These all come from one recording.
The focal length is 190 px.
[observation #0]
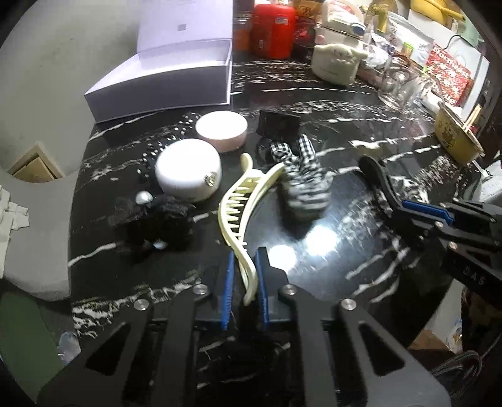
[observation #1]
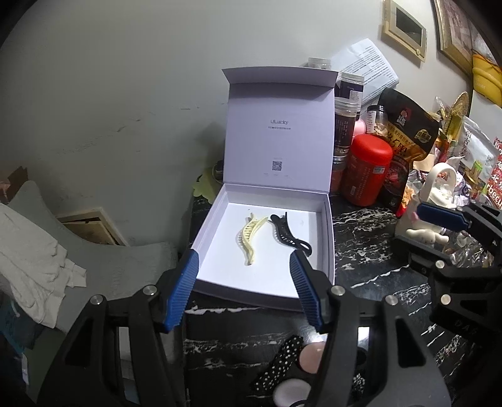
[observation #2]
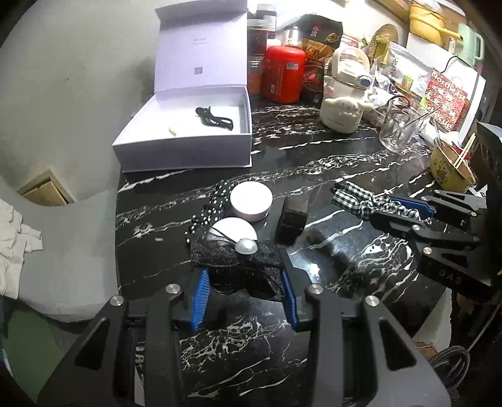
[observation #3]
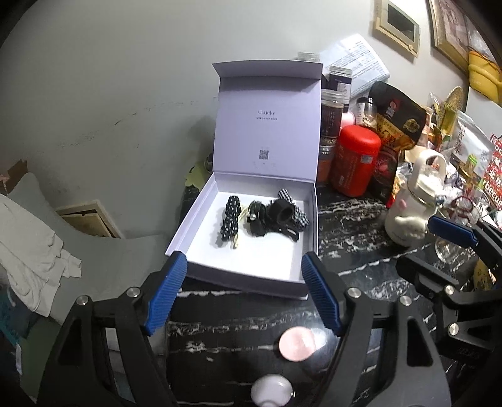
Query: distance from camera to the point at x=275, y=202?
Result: That's 337 millimetres.
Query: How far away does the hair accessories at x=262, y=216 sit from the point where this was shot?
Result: Roughly 360 millimetres.
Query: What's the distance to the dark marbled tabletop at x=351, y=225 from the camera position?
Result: Somewhere near 361 millimetres.
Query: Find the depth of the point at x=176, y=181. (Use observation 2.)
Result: About 277 millimetres from the camera.
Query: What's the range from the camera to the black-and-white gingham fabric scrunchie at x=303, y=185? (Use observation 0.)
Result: Around 134 millimetres.
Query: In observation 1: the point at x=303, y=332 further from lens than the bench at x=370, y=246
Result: no
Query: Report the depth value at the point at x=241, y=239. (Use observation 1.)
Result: Maybe 371 millimetres.
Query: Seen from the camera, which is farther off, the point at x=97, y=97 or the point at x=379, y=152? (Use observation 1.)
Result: The point at x=97, y=97 is deeper.
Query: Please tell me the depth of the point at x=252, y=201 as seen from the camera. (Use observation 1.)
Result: Close to 429 millimetres.
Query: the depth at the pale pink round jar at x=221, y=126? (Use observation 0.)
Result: The depth is 175 millimetres.
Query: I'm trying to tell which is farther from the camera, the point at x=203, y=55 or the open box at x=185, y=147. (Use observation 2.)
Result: I think the point at x=203, y=55.
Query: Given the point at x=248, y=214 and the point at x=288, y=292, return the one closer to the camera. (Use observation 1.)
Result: The point at x=288, y=292.
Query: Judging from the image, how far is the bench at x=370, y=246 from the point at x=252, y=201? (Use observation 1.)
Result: Somewhere around 278 millimetres.
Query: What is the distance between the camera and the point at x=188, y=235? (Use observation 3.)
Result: It's roughly 341 millimetres from the lens.
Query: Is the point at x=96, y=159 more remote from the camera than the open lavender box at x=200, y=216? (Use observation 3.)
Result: yes
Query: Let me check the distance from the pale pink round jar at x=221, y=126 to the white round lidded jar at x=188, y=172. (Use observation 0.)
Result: roughly 74 millimetres
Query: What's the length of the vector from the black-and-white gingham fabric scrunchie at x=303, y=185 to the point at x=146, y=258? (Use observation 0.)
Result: It's about 128 millimetres.
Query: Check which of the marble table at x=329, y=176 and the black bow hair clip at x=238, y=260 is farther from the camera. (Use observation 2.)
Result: The marble table, I'd say.
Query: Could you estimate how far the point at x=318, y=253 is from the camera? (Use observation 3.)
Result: Roughly 321 millimetres from the viewpoint.
